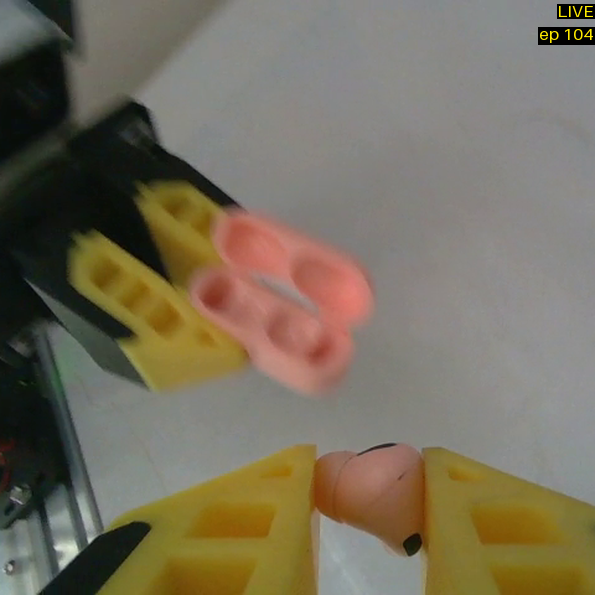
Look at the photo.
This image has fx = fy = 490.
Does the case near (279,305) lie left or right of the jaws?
Pretty sure it's left.
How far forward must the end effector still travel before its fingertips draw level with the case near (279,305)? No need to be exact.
Looks like 3 inches.
